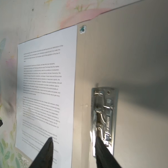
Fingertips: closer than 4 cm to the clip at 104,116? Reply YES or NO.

NO

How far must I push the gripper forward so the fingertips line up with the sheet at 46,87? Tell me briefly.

Approx. 13.8 cm.

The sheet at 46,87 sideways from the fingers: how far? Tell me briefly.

Close to 5.8 cm to the left.

